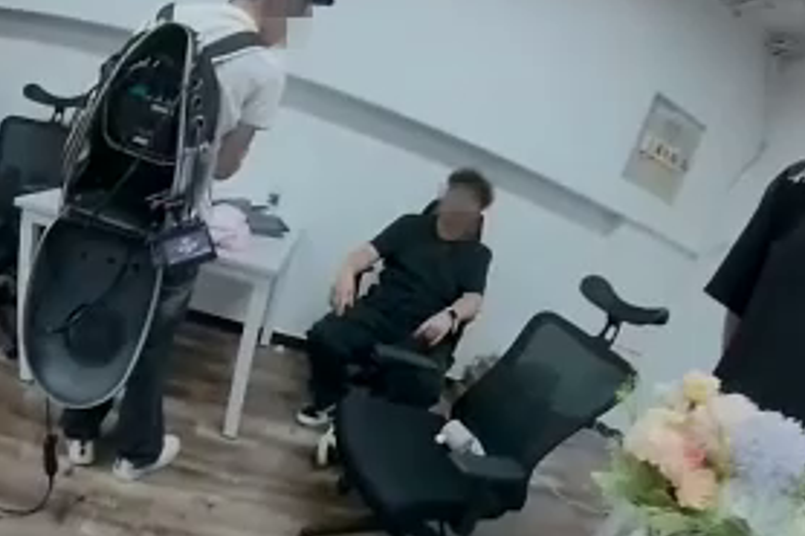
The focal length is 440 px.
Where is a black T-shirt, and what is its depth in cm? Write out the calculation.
Position in the image: (430, 270)
Edges: (377, 250), (461, 295)
Size in pixels = sqrt((461 - 377)^2 + (295 - 250)^2) = 95 px
True size: about 45.1 cm
Depth = focal length * true size / size in pixels = 440 * 45.1 / 95 = 208.9 cm
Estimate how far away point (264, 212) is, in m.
1.811
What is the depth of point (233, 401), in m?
1.616
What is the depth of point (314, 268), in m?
2.379
